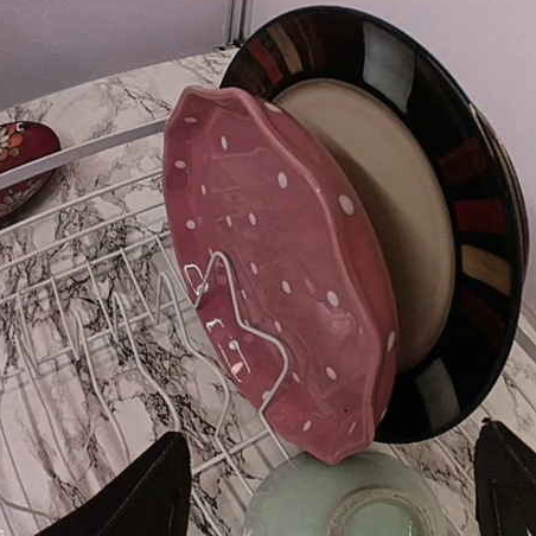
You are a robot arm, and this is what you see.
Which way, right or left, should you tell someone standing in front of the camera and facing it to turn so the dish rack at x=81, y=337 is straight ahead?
right
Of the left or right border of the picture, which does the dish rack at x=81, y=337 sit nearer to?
left
